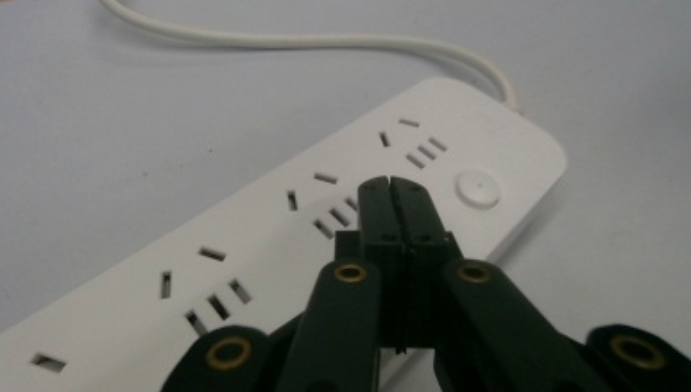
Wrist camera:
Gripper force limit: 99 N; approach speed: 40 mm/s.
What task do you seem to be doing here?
You seem to be reaching toward a power strip, perhaps to press its button.
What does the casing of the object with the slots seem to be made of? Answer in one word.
Plastic
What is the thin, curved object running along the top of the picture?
It is a white power cable.
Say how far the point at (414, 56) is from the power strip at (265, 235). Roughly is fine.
Looks like 160 mm.
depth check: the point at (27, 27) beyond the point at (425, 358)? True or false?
True
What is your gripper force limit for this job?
99 N
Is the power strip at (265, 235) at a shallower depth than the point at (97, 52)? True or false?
True
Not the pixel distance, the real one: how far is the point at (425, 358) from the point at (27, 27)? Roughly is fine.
270 mm or so.
